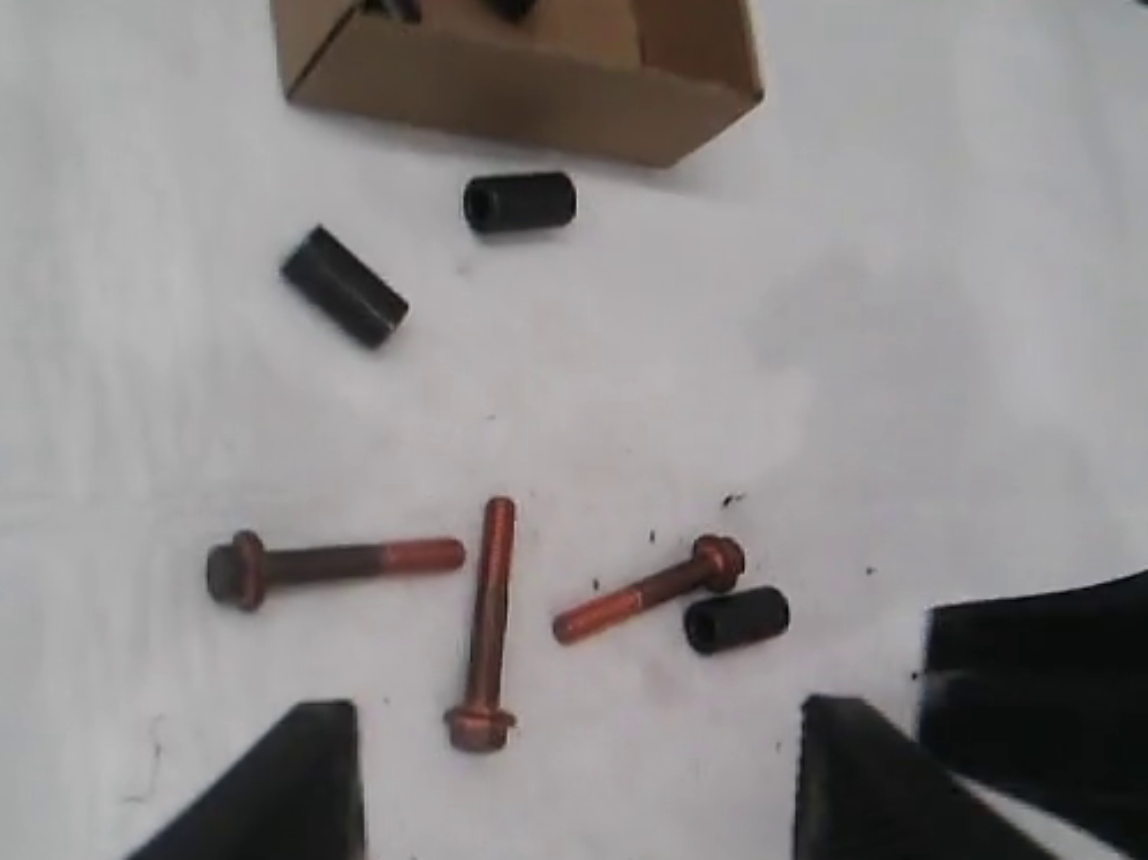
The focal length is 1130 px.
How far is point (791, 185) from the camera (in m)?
0.461
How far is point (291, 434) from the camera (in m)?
0.314
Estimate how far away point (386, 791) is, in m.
0.306
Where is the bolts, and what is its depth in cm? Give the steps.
Location: (492, 621)
Edges: (480, 540), (480, 752)
Apparent size = 752 - 540 = 212 px
Real size ~ 6.2 cm
Distance from the camera = focal length * real size / apparent size = 1130 * 6.2 / 212 = 33.0 cm
